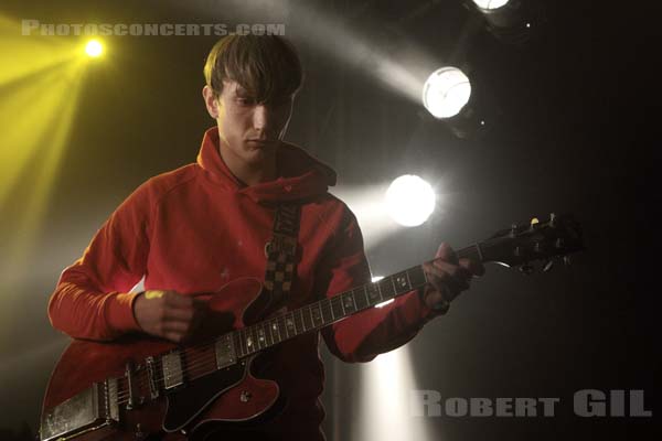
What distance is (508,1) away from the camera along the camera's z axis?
273cm

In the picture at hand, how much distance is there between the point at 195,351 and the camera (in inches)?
79.4

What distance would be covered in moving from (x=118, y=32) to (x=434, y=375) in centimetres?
185

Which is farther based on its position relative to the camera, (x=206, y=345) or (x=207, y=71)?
(x=207, y=71)

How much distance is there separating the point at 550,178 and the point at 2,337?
7.20ft

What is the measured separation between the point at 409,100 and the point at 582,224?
83cm

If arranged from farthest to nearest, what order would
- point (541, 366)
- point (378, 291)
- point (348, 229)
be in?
point (541, 366) > point (348, 229) > point (378, 291)

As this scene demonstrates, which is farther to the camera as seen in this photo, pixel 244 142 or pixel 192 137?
pixel 192 137

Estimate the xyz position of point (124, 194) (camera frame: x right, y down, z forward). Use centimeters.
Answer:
(-80, -10, 279)

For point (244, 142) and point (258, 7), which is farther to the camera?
point (258, 7)

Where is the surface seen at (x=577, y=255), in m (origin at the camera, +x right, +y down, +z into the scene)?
(0.96, 0.14, 2.82)

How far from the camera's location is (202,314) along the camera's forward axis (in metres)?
2.03

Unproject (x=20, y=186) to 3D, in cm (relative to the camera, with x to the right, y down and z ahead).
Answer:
(-122, -13, 283)

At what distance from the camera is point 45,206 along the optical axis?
111 inches

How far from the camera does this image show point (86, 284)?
2266 mm

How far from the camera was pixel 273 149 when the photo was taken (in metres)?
2.41

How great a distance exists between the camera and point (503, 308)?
2.83 metres

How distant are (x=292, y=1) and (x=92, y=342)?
161cm

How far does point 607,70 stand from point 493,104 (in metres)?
0.51

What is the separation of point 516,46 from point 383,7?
22.2 inches

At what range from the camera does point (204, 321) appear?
2039 millimetres

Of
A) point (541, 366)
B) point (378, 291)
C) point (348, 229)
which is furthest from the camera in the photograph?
point (541, 366)

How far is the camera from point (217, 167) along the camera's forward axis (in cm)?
235
